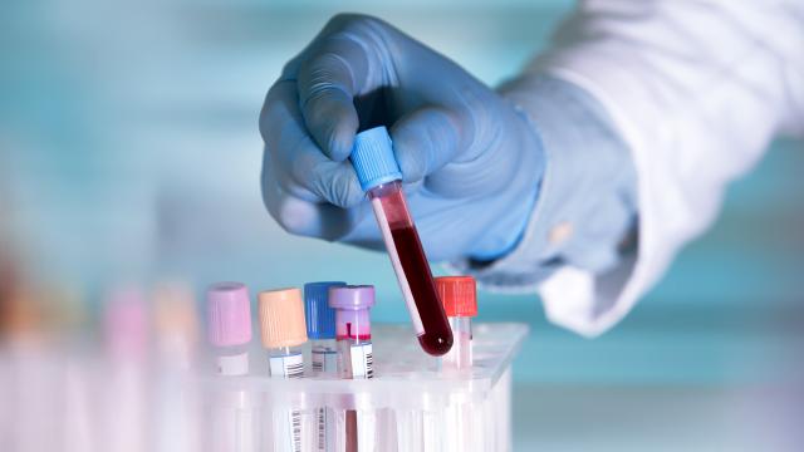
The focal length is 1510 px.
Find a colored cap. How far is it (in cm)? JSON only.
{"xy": [374, 158], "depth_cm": 54.6}
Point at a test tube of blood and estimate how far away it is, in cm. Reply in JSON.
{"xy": [400, 237], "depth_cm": 54.9}
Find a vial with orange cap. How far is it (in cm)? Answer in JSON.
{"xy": [459, 317], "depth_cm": 57.1}
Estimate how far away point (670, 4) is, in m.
0.815
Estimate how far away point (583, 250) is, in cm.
80.9
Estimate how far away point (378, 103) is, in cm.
65.9
